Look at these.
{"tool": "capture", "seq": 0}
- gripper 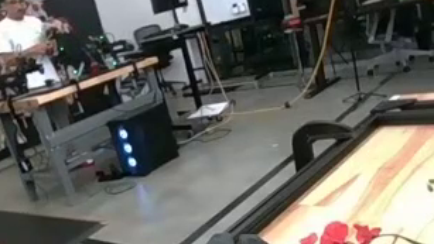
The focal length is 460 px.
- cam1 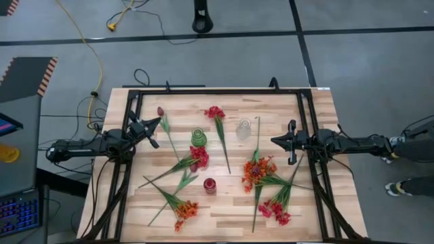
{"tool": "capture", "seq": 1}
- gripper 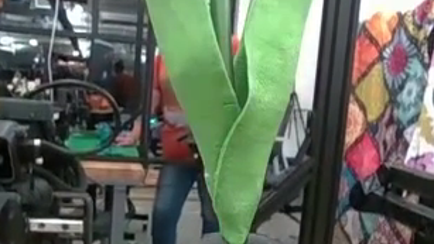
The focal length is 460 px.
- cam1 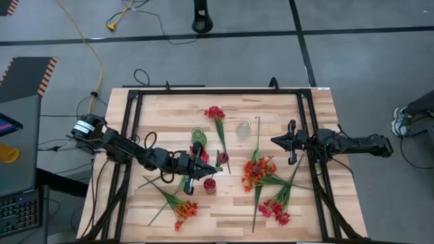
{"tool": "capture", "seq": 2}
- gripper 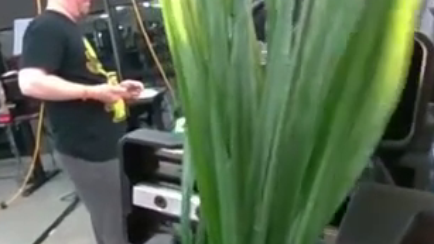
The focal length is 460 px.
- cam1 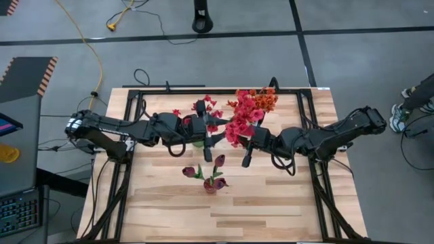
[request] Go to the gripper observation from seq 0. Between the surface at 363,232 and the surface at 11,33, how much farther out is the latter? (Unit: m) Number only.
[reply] 2.89
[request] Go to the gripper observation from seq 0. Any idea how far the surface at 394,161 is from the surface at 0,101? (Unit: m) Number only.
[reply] 3.22
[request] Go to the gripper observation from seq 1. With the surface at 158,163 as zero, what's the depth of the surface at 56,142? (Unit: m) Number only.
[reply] -1.49
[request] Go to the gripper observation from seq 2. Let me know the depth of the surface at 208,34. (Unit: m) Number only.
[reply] 0.10
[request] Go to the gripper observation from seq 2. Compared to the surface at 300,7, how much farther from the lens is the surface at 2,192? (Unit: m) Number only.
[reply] 4.18
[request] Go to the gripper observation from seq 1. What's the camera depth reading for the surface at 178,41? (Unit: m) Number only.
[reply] 0.11
